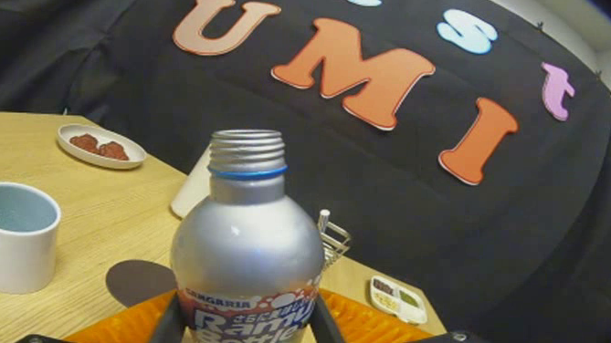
Range to the aluminium bottle near (247, 257)? Roughly is fine.
10cm

What's the distance from my viewpoint to the small white dish near (100, 146)? Roughly is fine.
48cm

Estimate how far from the lens the white cup near (12, 236) is. Roughly is fine.
11cm

The spot at (496, 180) and the spot at (256, 206): which of them is farther from the lens?
the spot at (496, 180)

Could you check if the spot at (256, 316) is closer to the camera than 4.2cm? (yes/no)
no

